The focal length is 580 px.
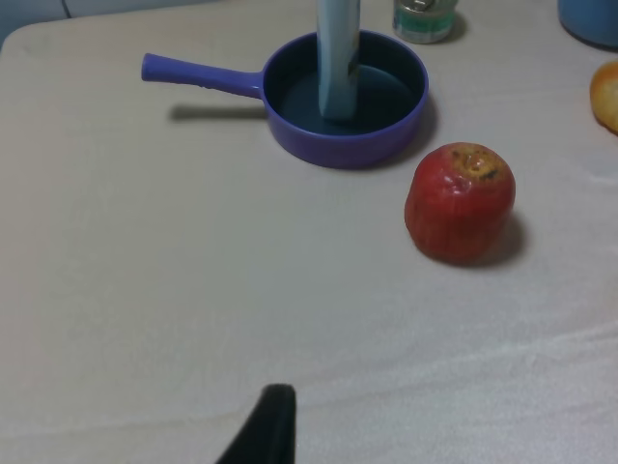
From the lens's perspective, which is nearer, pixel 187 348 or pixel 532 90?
pixel 187 348

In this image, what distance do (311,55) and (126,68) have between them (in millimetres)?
181

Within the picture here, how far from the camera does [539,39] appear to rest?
574 mm

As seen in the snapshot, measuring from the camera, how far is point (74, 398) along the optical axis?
1.241 feet

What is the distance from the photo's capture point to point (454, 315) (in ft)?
1.32

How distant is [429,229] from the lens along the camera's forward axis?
403mm

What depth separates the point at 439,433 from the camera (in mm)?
354

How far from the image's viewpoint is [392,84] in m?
0.54

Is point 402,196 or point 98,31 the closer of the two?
point 402,196

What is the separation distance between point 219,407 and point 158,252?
0.13m

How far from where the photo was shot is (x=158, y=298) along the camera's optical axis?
0.42 meters

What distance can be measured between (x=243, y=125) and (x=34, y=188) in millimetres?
182

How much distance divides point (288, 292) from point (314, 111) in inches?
7.43

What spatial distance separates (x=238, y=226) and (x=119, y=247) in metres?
0.09

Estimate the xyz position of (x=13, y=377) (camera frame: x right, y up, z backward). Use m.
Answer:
(-0.198, -0.093, -0.389)

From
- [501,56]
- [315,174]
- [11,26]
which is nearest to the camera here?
[315,174]

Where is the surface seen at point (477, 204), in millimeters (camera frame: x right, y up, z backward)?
(105, 20, -378)

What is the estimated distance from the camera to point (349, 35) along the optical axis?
17.67 inches

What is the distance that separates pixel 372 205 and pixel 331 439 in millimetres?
185

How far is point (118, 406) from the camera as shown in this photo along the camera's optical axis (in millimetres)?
374

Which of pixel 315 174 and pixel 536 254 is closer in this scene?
pixel 536 254

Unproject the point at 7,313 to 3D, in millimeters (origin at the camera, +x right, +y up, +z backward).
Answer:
(-217, -55, -418)

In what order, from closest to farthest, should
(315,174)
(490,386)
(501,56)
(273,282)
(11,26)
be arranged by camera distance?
(490,386)
(273,282)
(315,174)
(501,56)
(11,26)
